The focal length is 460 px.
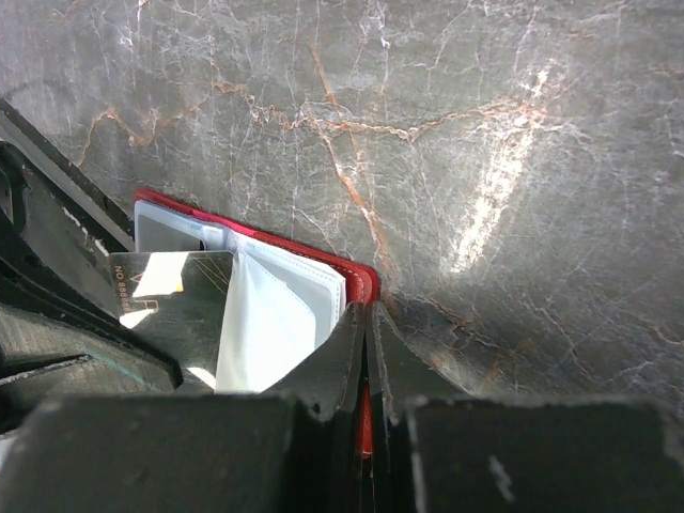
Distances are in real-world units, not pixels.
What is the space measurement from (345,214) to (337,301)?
0.096ft

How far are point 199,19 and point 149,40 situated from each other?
0.041m

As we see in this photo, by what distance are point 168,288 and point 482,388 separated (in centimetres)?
13.0

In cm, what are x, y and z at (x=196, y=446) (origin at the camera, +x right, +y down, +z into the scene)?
(-1.0, 1.3, 3.2)

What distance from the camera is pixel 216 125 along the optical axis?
19.2cm

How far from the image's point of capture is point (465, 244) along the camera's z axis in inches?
4.99

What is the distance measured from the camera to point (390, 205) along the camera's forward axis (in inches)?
5.56

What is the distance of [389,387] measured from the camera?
0.261ft

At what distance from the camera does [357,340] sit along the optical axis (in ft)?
0.354

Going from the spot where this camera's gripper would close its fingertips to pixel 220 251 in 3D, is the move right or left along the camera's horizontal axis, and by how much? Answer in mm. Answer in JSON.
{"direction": "left", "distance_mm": 56}

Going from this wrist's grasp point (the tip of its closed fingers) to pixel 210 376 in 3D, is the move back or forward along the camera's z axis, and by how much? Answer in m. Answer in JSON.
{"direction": "forward", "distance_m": 0.059}

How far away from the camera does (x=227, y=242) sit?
19.2 centimetres

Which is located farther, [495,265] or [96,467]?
[495,265]

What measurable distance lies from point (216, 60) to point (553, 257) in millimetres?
147

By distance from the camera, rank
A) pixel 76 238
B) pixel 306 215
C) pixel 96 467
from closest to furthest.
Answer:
1. pixel 96 467
2. pixel 306 215
3. pixel 76 238

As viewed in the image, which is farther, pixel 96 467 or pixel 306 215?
pixel 306 215

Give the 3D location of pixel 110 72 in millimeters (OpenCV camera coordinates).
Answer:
(-119, -95, 245)

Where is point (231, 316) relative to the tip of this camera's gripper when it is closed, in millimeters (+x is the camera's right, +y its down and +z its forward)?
(-54, 7, 45)

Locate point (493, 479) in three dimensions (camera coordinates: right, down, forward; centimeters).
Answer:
(1.0, 1.5, 2.9)

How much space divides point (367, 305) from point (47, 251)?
0.313 m

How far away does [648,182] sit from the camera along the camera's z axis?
95mm

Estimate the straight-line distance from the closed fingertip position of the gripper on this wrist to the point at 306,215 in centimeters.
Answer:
4.2

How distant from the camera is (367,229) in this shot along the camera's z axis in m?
0.149

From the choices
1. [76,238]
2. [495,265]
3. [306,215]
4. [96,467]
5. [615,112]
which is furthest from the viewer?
[76,238]

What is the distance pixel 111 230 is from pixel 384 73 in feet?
0.705

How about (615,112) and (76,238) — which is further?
(76,238)

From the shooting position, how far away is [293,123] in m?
0.163
